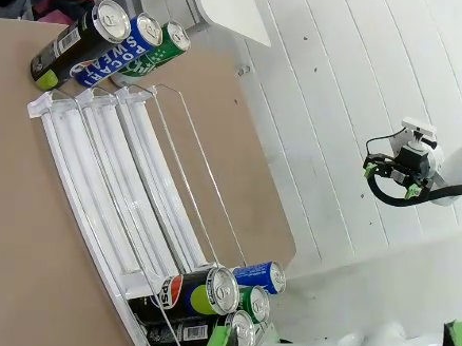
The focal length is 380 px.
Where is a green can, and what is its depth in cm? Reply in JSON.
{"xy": [255, 304], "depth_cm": 49.6}
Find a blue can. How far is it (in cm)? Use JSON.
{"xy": [145, 37], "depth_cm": 41.7}
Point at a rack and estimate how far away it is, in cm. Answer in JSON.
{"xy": [131, 216], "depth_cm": 50.1}
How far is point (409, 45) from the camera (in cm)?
165.2
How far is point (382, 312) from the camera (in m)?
2.026
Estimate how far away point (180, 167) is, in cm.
64.9
